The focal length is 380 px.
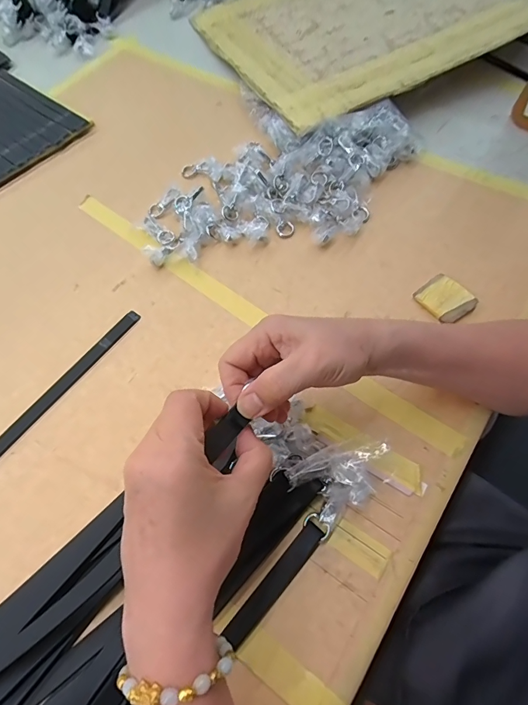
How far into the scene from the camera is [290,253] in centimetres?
45.6

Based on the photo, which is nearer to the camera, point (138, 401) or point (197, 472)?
point (197, 472)

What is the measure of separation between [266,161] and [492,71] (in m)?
0.41

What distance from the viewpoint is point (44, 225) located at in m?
0.50

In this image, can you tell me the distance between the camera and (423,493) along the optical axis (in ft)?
1.06

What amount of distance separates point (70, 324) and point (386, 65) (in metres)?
0.56

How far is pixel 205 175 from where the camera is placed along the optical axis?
518mm

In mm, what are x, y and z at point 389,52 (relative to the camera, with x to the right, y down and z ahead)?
(186, -444, 562)

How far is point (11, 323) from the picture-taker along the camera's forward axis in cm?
43.1

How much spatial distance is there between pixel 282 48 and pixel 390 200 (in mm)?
345

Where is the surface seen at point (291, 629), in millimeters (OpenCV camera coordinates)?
(20, 209, 286)

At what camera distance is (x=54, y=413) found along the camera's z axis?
383mm

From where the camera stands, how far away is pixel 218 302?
43.4 centimetres

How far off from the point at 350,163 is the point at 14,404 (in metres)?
0.49

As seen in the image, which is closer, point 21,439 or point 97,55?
point 21,439

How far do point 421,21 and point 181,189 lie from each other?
445 mm

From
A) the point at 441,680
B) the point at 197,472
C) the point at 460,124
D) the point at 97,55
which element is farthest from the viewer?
the point at 97,55

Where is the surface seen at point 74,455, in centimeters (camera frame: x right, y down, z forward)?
(-18.1, 9.9, 36.3)

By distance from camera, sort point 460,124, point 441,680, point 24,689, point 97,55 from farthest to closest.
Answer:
point 97,55
point 460,124
point 441,680
point 24,689

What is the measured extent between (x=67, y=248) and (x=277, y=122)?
0.33 m

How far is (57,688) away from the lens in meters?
0.28

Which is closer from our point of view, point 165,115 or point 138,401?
point 138,401

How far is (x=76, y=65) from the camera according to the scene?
0.67 m
